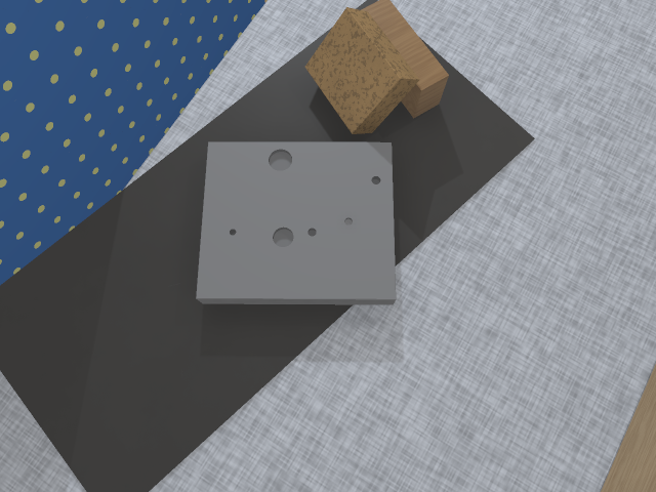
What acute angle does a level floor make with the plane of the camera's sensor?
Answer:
about 16 degrees
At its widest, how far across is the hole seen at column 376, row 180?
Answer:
about 0.9 centimetres
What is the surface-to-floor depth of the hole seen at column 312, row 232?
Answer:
about 0.6 centimetres
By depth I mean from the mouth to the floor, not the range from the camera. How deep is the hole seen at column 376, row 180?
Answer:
about 0.8 centimetres
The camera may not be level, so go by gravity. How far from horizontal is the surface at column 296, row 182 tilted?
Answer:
about 0 degrees
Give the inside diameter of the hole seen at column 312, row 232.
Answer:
about 0.8 centimetres
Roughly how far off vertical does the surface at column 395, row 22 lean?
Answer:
about 90 degrees
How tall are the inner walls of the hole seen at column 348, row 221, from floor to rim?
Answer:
about 0.3 centimetres
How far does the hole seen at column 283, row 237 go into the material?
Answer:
about 0.6 centimetres
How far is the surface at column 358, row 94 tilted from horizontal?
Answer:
about 48 degrees
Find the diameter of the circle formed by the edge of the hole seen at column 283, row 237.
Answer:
about 2.0 centimetres
